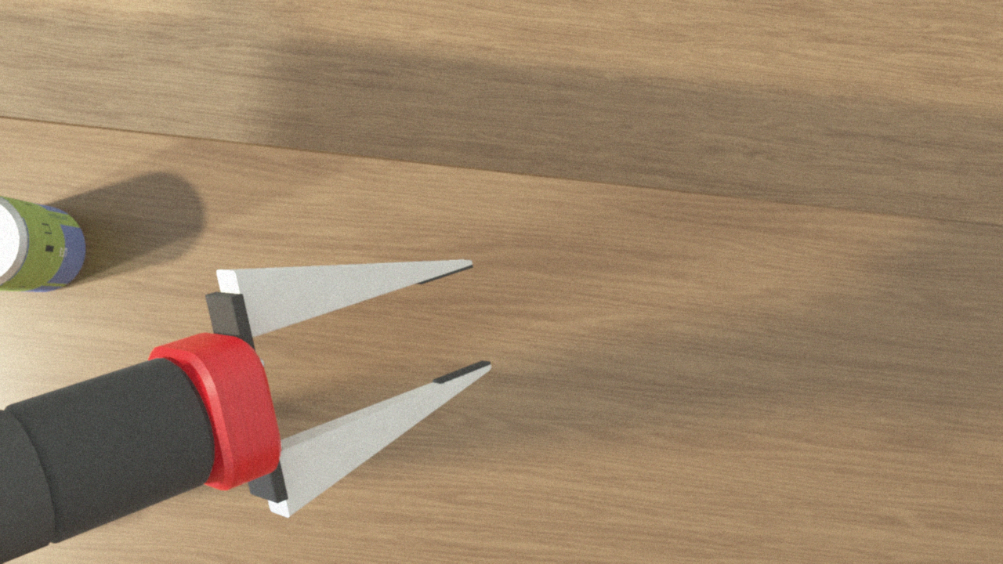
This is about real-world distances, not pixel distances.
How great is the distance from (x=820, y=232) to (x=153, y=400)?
61.6 centimetres

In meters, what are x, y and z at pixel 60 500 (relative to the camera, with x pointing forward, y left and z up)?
(0.418, 0.153, -0.076)

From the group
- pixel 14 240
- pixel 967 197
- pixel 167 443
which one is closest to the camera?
pixel 167 443

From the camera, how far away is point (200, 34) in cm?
164.7

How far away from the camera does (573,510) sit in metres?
0.921

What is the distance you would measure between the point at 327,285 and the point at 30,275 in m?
0.415

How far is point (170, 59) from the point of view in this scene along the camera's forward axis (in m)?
1.646

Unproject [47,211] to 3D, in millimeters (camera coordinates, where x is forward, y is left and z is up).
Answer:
(872, 330, 51)

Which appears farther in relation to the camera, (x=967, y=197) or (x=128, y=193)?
(x=967, y=197)

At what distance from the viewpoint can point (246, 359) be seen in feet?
1.513

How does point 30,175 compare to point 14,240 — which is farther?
point 30,175

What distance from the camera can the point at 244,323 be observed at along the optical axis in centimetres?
47.7

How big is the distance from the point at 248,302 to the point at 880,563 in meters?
0.624

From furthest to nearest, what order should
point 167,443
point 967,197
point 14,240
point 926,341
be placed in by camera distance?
point 967,197, point 926,341, point 14,240, point 167,443

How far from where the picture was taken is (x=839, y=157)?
164.4 centimetres

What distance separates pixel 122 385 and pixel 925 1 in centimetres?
146.5

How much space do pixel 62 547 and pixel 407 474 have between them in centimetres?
27.0

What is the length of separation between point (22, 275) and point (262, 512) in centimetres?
25.2

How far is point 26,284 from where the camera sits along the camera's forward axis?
84.8cm

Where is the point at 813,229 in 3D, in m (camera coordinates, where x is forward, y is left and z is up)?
(0.926, -0.241, 0.040)

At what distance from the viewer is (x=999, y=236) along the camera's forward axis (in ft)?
3.037

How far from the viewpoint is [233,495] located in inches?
36.28

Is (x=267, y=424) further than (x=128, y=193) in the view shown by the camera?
No
